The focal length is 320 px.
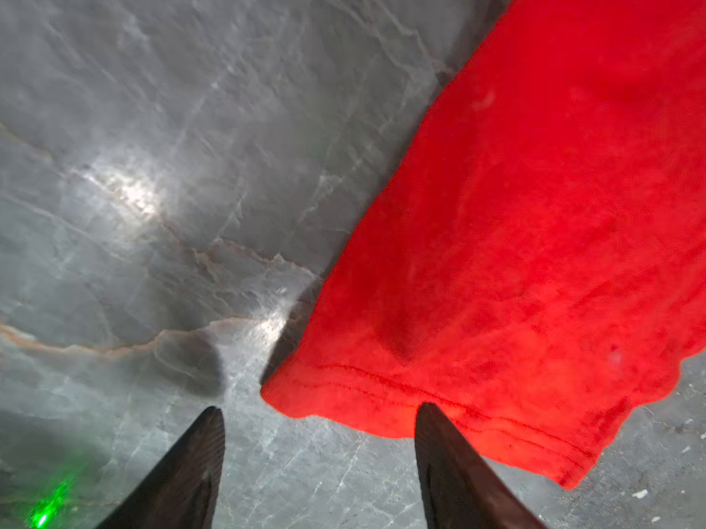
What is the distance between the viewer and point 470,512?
6.5 cm

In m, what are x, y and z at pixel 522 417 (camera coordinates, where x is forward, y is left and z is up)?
(0.146, -0.071, -0.060)

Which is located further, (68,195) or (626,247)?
(626,247)

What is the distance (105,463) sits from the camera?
0.321 feet

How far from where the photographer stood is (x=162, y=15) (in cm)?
5.6

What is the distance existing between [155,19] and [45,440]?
11.3cm

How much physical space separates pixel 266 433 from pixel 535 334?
0.337ft

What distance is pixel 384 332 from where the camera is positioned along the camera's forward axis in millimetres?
105

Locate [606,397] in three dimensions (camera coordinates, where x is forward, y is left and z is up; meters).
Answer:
(0.157, -0.111, -0.055)

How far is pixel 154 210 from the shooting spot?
0.071m

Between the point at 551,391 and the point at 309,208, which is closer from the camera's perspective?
the point at 309,208

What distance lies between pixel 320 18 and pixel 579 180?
8.8cm

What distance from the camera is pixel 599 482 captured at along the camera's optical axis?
8.04 inches

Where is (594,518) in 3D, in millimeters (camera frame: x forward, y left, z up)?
(227, -151, -150)

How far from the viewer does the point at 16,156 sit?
0.191 feet

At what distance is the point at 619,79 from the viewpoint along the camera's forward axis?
0.092m

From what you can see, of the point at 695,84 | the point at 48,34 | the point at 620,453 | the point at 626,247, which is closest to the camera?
the point at 48,34

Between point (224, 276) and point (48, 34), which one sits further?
point (224, 276)

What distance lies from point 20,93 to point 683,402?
0.289 metres

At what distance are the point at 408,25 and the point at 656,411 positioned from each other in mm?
219

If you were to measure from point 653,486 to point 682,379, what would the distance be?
9.6 cm

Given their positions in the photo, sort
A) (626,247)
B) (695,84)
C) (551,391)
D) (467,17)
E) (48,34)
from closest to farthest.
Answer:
(48,34)
(467,17)
(695,84)
(626,247)
(551,391)

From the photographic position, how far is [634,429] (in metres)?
0.187
